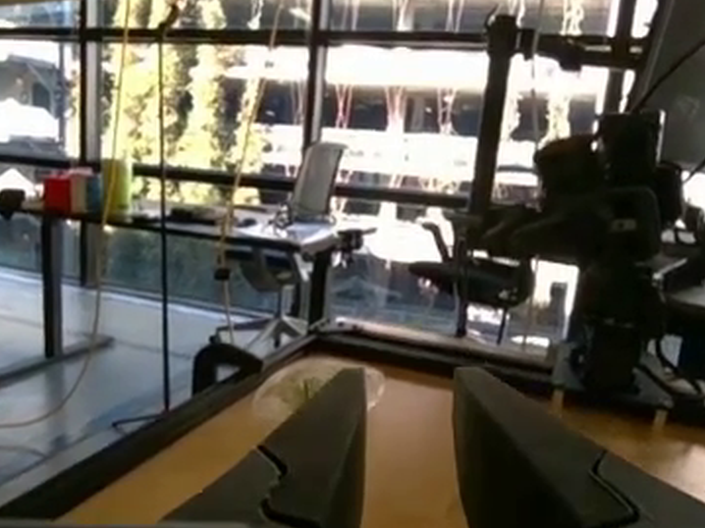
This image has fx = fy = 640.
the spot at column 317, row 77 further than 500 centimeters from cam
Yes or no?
No.
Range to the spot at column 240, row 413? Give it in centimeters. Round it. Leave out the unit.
62
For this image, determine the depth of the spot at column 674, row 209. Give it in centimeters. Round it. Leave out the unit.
67
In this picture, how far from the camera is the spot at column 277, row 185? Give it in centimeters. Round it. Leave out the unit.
336
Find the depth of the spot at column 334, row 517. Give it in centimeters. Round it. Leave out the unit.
6
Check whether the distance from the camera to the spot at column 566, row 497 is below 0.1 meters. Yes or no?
Yes.
